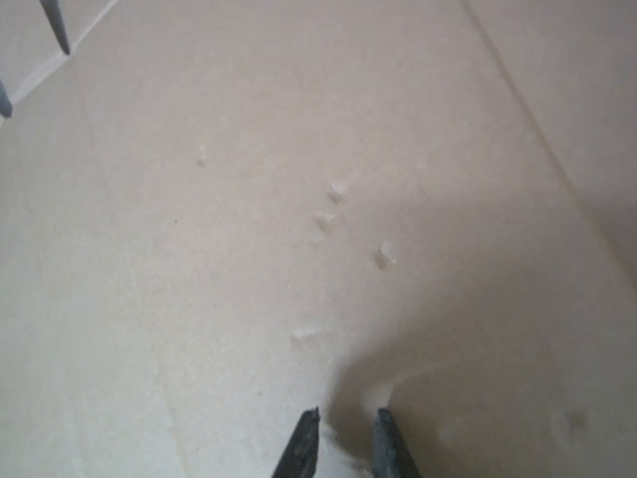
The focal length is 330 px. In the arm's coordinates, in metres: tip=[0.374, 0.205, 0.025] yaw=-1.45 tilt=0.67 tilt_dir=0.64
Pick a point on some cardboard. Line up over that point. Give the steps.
Cardboard: pixel (13, 25)
Spot straight below the gripper: (349, 424)
Offset right in the image: about -0.197 m
Offset up in the image: about 0.175 m
Image right, in the arm's axes = (cos(yaw), sin(yaw)) = (cos(-1.45), sin(-1.45)) = (0.121, -0.993)
Image up, in the arm's axes = (-sin(yaw), cos(yaw)) = (0.993, 0.121)
Move = offset right * image right + offset up * image up = -0.197 * (0.121, -0.993) + 0.175 * (0.993, 0.121) = (0.150, 0.217) m
New position = tip + move = (0.374, 0.205) + (0.150, 0.217) = (0.524, 0.422) m
Distance to move = sqrt(0.150^2 + 0.217^2) = 0.264 m
Lined up already (within 0.02 m)? 0.264 >= 0.02, so no
